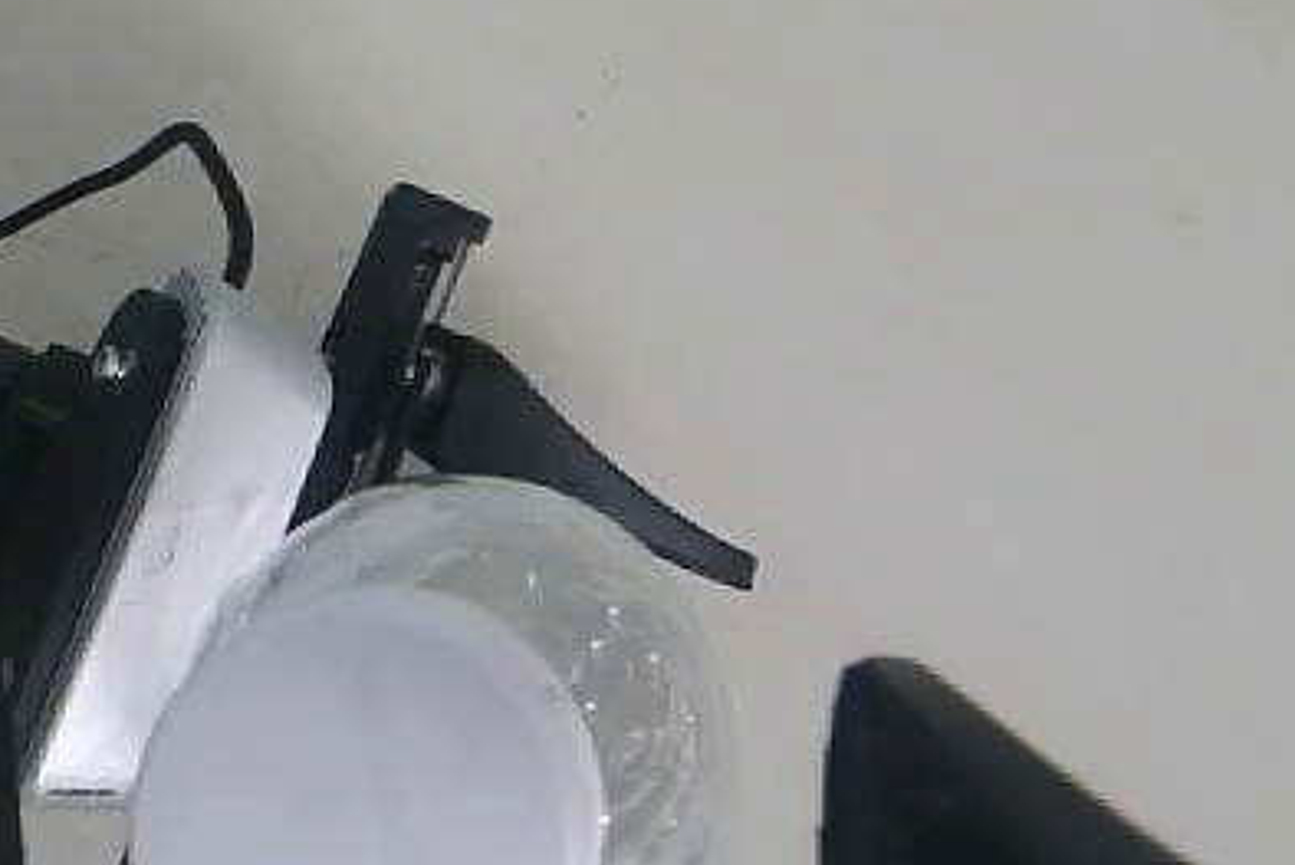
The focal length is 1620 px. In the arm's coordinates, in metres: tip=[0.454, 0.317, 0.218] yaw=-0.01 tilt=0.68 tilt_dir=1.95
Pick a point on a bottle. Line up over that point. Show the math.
Bottle: at (425, 807)
Going straight down, the gripper lands at: (440, 792)
Gap right in the picture ≈ -0.001 m
Gap up in the picture ≈ -0.001 m
Picture right, in the arm's axes = (cos(yaw), sin(yaw)) = (cos(-0.01), sin(-0.01)) = (1.000, -0.010)
Picture up, in the arm's axes = (-sin(yaw), cos(yaw)) = (0.010, 1.000)
Move = gap right × picture right + gap up × picture up = -0.001 × (1.000, -0.010) + (-0.001) × (0.010, 1.000) = (-0.001, -0.001) m
Goal = tip + move = (0.454, 0.317) + (-0.001, -0.001) = (0.453, 0.316) m
Length of the move = √((-0.001)² + (-0.001)²) = 0.001 m
Already lined up (within 0.02 m)? 0.001 < 0.02, so yes
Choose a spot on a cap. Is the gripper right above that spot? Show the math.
Cap: at (366, 840)
Going straight down, the gripper lands at: (440, 792)
Gap right in the picture ≈ -0.006 m
Gap up in the picture ≈ -0.003 m
Picture right, in the arm's axes = (cos(yaw), sin(yaw)) = (cos(-0.01), sin(-0.01)) = (1.000, -0.010)
Picture up, in the arm's axes = (-sin(yaw), cos(yaw)) = (0.010, 1.000)
Move = gap right × picture right + gap up × picture up = -0.006 × (1.000, -0.010) + (-0.003) × (0.010, 1.000) = (-0.006, -0.003) m
Goal = tip + move = (0.454, 0.317) + (-0.006, -0.003) = (0.448, 0.314) m
Length of the move = √((-0.006)² + (-0.003)²) = 0.007 m
Lined up (within 0.02 m)? 0.007 < 0.02, so yes
